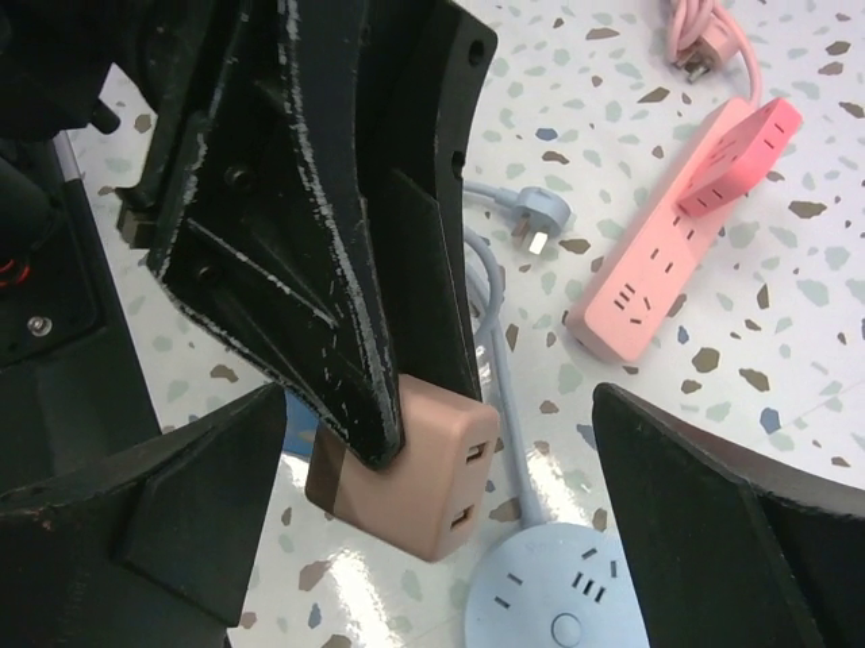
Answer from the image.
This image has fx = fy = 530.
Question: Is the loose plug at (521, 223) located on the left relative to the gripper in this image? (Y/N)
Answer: N

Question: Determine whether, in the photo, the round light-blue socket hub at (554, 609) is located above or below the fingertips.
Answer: The round light-blue socket hub at (554, 609) appears below the fingertips in the photo.

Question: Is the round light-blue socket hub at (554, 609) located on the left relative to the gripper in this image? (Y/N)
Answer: N

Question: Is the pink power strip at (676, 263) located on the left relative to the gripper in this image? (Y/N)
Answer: N

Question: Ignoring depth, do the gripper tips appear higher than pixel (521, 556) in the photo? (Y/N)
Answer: Y.

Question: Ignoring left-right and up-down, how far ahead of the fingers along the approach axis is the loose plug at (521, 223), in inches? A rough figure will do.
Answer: 8 inches along the approach axis.

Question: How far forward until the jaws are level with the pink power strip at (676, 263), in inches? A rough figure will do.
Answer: Approximately 6 inches.

